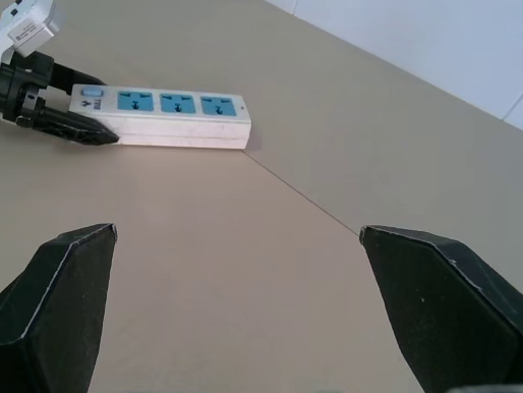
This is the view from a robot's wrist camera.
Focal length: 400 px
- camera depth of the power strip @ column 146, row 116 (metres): 0.371
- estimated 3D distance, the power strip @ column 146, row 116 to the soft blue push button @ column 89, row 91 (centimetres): 6.3
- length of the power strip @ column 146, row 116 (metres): 0.163
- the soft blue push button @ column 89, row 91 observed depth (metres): 0.383
